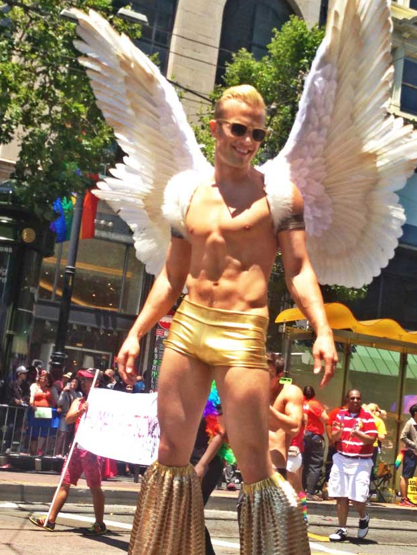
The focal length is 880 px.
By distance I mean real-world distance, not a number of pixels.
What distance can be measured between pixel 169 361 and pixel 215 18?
25140 mm

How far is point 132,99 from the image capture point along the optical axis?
416cm

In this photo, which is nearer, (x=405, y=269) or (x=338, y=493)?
(x=338, y=493)

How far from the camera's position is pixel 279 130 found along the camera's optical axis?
21.3 metres

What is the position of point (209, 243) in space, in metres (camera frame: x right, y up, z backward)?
(0.01, 0.14, -3.57)

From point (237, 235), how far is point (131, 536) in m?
1.27

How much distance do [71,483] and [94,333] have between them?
1641 cm

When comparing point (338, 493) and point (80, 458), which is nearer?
point (80, 458)

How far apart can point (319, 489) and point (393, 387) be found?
2604 millimetres

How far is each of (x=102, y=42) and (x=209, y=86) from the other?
23.1 metres

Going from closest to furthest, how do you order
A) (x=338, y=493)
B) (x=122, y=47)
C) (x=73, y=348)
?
1. (x=122, y=47)
2. (x=338, y=493)
3. (x=73, y=348)

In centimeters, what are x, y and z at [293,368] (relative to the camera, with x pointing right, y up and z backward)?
(156, -167, -1615)

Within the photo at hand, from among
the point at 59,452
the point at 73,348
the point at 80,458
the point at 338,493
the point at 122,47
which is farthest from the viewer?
the point at 73,348

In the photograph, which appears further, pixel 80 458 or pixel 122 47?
pixel 80 458

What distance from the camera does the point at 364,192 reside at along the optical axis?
3.99 m

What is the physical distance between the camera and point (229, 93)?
3674 mm

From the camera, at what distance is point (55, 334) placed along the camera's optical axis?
23819mm

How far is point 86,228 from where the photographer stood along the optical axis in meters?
23.0

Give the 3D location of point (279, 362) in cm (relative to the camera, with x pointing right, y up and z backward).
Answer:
(62, -74, -763)

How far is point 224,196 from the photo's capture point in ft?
12.0

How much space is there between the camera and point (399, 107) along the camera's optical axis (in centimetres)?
2846

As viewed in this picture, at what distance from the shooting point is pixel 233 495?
1289cm

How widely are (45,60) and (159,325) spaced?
8000 millimetres
